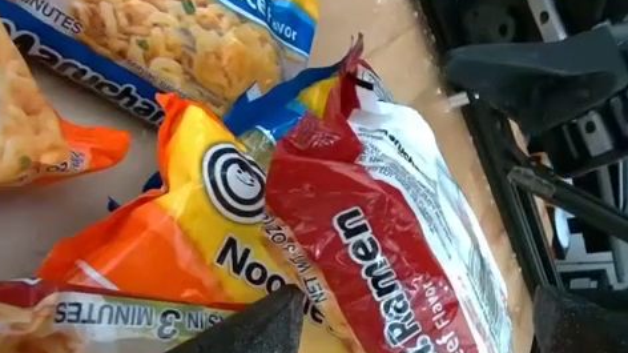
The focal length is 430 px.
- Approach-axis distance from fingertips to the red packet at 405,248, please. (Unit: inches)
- 0.3 inches
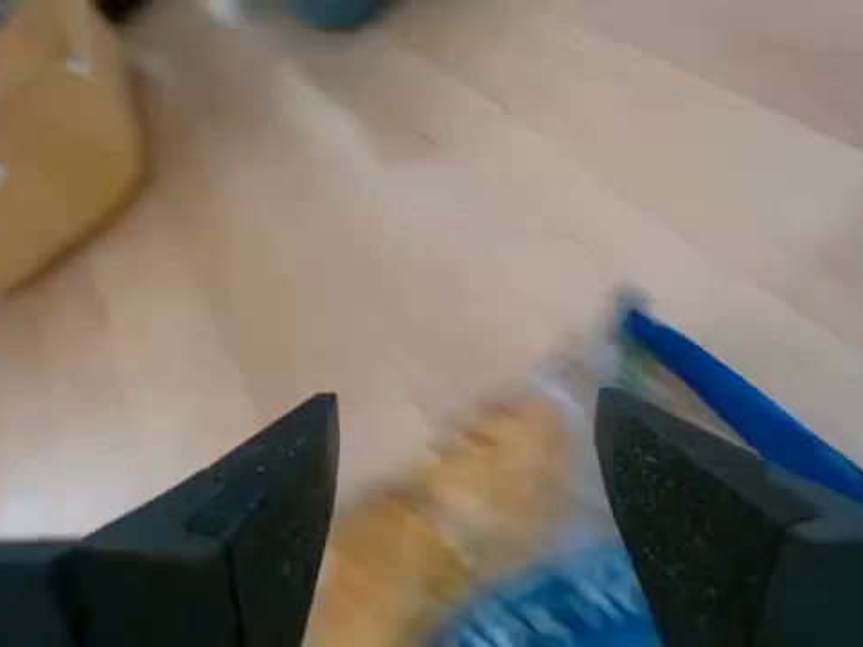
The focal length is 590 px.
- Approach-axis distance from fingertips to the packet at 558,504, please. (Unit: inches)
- 1.0 inches
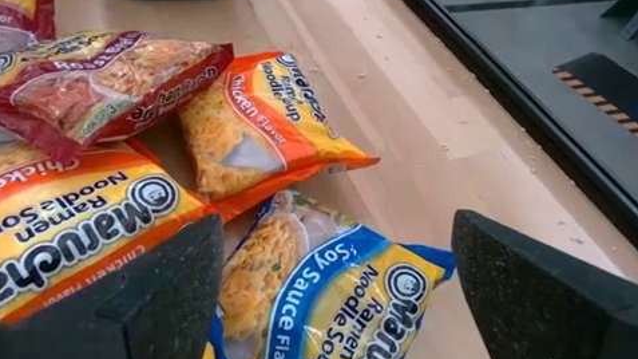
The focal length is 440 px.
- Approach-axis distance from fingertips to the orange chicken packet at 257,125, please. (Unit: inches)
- 6.2 inches
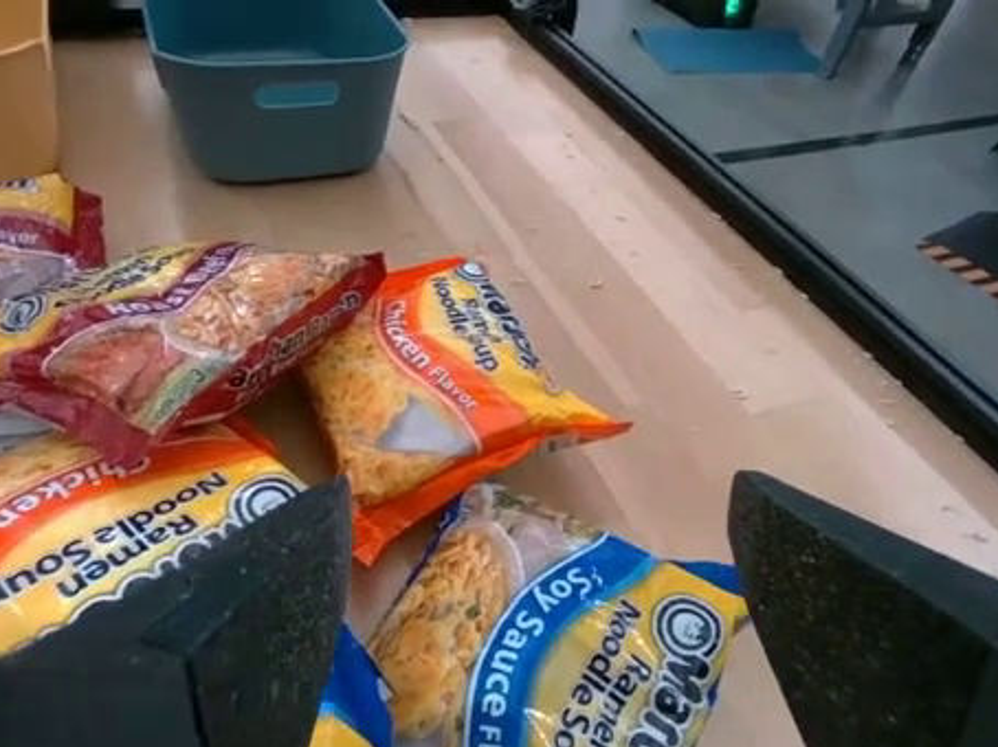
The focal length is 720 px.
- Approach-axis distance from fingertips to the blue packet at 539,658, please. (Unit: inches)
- 2.7 inches
